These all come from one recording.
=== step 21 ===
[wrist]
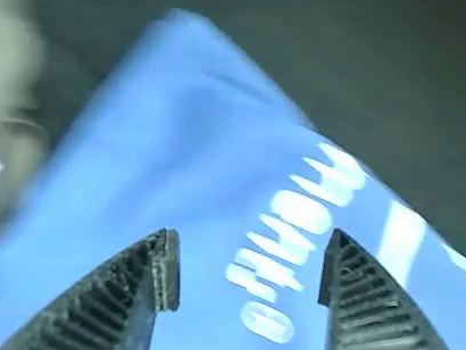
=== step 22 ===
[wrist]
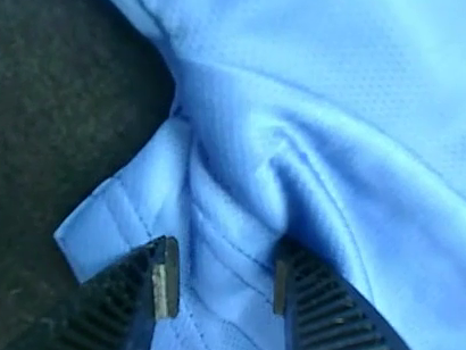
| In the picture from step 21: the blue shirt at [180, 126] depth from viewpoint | 22.1 centimeters. |
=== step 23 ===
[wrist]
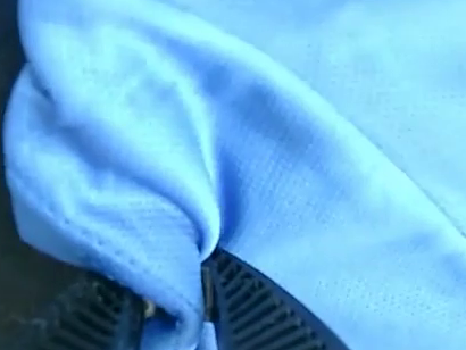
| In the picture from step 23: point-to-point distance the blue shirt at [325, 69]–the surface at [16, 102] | 6.0 centimeters. |
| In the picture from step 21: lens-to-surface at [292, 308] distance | 21.1 centimeters. |
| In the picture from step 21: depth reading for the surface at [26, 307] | 21.6 centimeters. |
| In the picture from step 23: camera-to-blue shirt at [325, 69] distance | 10.4 centimeters. |
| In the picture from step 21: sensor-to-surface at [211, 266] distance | 21.5 centimeters. |
